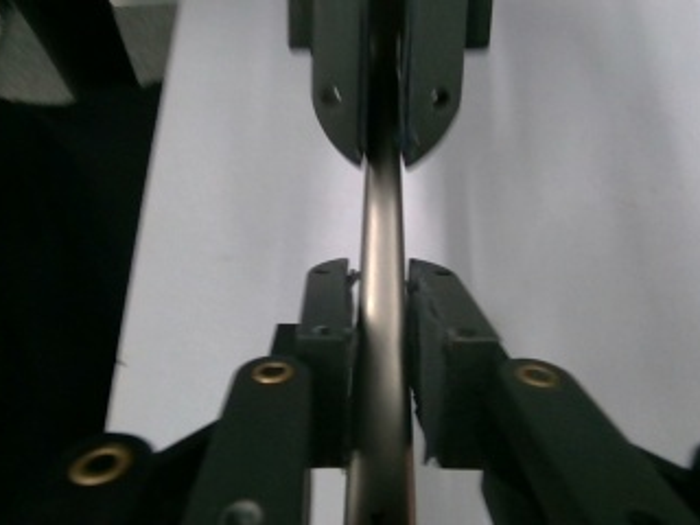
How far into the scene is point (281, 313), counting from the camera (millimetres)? 150
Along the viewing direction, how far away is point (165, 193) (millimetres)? 169
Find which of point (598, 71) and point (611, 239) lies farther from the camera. point (598, 71)
